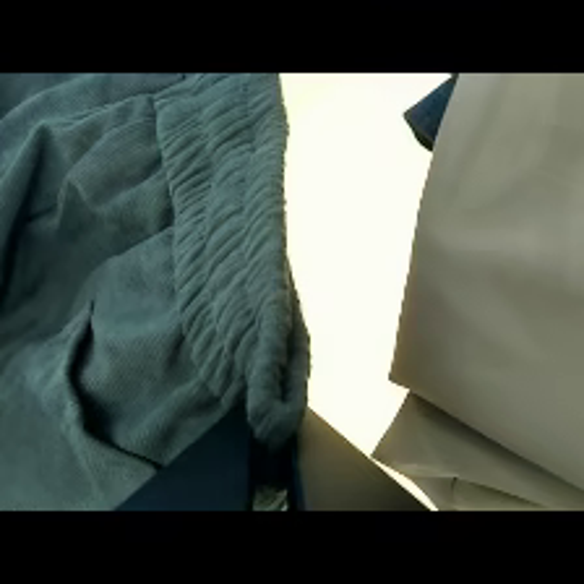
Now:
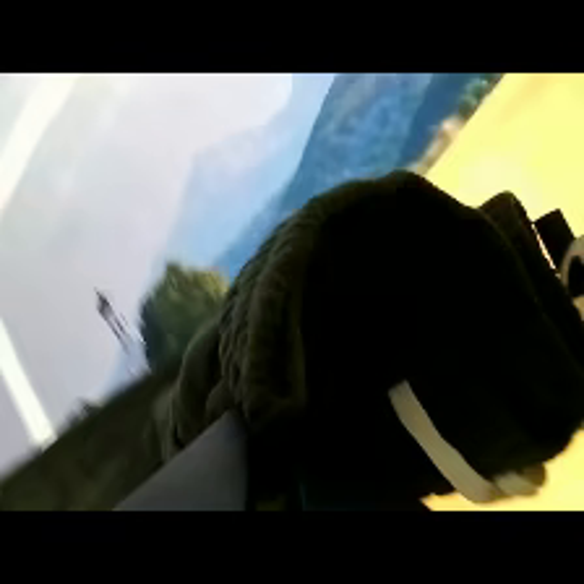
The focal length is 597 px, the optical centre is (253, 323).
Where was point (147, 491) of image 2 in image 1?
on the gripper
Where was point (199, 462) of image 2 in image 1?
on the gripper
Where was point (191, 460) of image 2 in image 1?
on the gripper
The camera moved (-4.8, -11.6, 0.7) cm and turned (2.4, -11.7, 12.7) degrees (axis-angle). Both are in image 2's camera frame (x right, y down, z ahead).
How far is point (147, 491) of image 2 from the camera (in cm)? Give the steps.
In image 1: it moves with the camera, so can't triangulate
Depth ≈ 10.8 cm
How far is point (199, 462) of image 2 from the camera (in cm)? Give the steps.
In image 1: it moves with the camera, so can't triangulate
Depth ≈ 11.9 cm
